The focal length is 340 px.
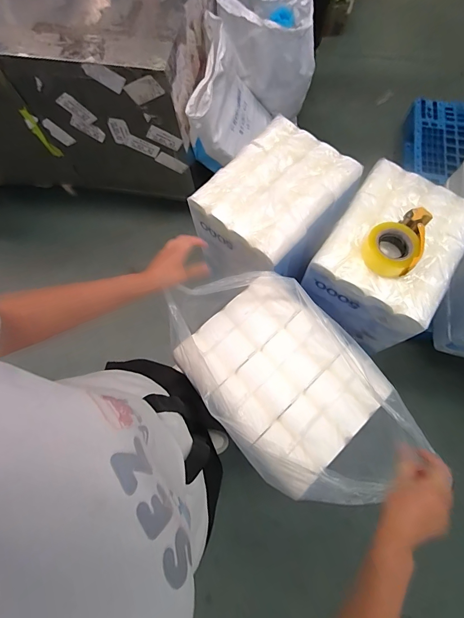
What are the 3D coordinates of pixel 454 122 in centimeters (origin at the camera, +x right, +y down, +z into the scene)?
(113.2, -95.8, 160.0)

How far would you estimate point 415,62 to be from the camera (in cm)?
191.1

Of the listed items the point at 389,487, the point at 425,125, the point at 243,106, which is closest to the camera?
the point at 389,487

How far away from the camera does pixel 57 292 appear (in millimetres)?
492

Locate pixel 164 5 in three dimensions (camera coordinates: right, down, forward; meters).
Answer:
(-0.223, -1.013, 1.044)

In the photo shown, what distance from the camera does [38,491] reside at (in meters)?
0.232

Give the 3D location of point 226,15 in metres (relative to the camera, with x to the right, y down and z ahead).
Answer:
(-0.023, -1.213, 1.289)

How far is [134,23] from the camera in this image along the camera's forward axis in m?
0.987

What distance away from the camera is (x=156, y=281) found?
591mm

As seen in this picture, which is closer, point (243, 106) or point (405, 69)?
point (243, 106)

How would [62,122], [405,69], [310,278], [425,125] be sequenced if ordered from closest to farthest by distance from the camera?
[310,278]
[62,122]
[425,125]
[405,69]

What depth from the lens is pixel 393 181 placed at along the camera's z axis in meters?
0.866

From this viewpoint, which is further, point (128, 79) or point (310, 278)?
point (128, 79)

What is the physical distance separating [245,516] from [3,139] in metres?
1.786

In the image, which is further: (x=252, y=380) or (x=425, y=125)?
(x=425, y=125)

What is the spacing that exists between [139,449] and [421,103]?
2.077 meters

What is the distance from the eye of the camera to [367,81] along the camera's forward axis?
6.179 feet

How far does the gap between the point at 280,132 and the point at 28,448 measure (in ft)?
3.067

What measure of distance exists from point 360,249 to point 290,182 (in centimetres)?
25.9

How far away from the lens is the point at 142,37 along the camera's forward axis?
0.988 m

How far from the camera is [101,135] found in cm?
130.4

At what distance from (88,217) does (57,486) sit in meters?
1.812

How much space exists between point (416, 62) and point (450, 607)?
2692 mm
